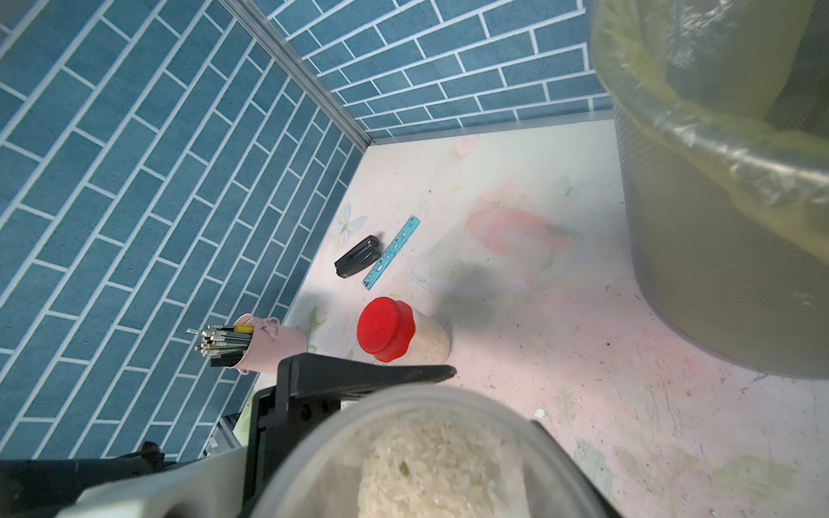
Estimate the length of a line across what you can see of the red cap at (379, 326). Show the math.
True size ≈ 6.8 cm
Endpoints: (359, 318), (410, 339)
Size in pixels = √((410 − 359)² + (339 − 318)²) = 55 px
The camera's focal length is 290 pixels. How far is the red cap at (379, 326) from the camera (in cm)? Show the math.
Distance = focal length × true size / size in pixels = 290 × 6.8 / 55 = 35.9 cm
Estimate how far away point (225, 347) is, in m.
0.472
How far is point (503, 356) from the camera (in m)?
0.385
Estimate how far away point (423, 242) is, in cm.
53.9
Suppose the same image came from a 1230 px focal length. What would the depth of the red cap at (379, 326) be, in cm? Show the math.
Distance = focal length × true size / size in pixels = 1230 × 6.8 / 55 = 152.1 cm
